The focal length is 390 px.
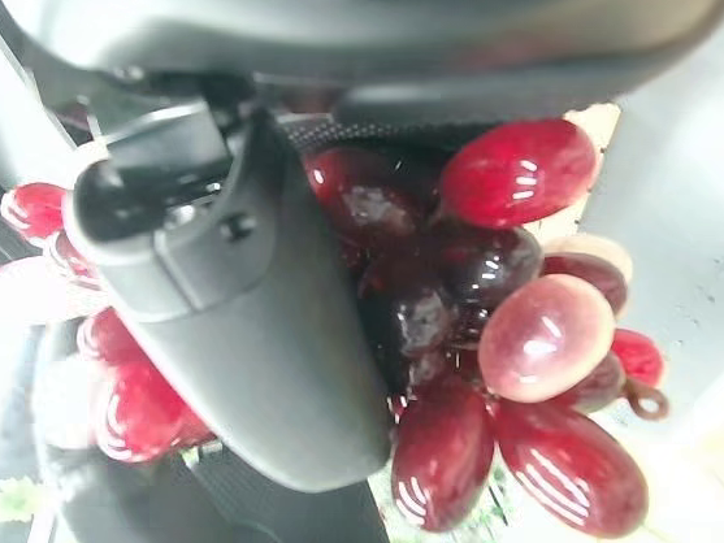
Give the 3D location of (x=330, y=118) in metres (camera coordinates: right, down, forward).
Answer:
(-0.005, -0.026, 0.066)

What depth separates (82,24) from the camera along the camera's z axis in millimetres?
42

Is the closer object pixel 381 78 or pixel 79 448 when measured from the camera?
pixel 381 78

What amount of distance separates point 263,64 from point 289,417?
0.054 meters

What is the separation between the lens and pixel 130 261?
0.048m

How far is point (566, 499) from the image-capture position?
0.078 meters

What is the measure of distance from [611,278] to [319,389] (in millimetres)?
75

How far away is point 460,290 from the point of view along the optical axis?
0.080m

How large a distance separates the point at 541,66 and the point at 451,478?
0.241 feet

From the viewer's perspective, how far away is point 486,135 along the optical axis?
0.240 feet

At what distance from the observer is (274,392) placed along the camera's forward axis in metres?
0.063

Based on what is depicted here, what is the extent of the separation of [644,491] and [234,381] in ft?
0.278

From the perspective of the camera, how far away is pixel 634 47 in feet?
0.155

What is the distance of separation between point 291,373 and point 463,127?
0.187 ft

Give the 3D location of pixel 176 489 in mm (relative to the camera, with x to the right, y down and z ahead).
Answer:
(-62, 72, 129)

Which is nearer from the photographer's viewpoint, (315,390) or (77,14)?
(77,14)

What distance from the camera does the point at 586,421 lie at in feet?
0.274

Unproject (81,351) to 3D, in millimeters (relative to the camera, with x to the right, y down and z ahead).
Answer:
(-71, 20, 97)

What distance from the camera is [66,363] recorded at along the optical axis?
0.323 feet

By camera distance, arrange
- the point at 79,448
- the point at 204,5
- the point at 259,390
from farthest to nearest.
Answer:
the point at 79,448 → the point at 259,390 → the point at 204,5

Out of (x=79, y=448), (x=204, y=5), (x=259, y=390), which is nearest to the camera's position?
(x=204, y=5)

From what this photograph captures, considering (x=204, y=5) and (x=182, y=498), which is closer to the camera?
(x=204, y=5)

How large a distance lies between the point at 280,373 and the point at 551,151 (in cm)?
6.0
